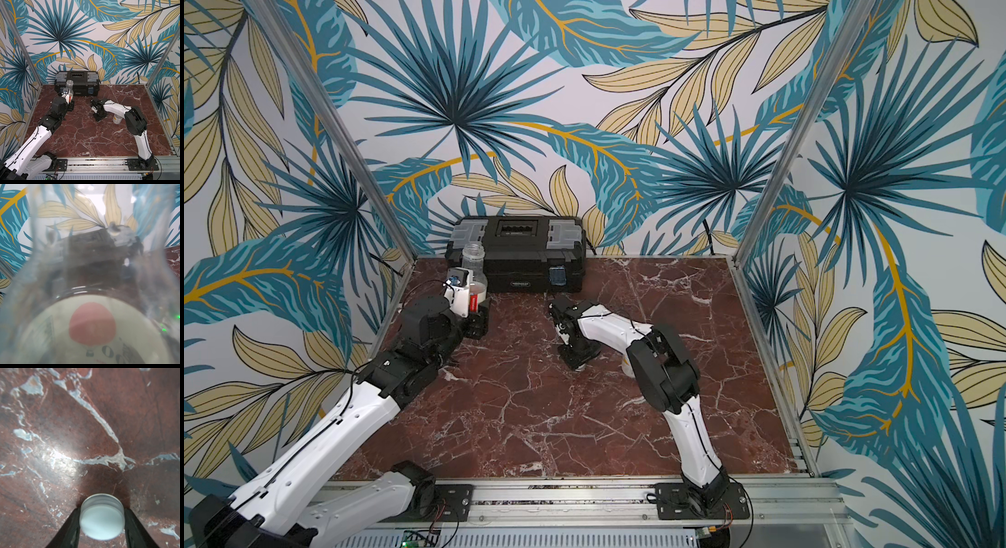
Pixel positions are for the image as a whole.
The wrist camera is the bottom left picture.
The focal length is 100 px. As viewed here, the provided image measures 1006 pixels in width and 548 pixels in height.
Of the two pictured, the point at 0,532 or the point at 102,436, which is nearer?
the point at 102,436

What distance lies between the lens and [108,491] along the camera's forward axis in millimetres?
88

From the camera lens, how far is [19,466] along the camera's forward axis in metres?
0.09

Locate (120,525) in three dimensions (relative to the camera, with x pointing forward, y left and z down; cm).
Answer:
(8.3, -2.6, 5.3)

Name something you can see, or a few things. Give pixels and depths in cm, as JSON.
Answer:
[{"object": "cap", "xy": [102, 521], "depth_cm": 8.3}]

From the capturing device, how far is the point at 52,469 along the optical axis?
87 millimetres

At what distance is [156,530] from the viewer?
0.10 metres

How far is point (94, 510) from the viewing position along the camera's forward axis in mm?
83

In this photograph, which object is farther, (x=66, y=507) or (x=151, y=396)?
(x=66, y=507)

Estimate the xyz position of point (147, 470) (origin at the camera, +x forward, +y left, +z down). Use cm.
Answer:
(7.6, -4.6, 0.9)

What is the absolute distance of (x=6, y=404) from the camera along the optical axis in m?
0.07

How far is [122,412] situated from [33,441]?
6.7 centimetres

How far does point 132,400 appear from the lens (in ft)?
0.20

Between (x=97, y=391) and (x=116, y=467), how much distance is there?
0.169 ft

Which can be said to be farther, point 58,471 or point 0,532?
point 0,532

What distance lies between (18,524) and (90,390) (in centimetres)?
14.0

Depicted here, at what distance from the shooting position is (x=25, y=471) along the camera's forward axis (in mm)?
92

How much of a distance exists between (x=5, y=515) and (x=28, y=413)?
10.2 cm
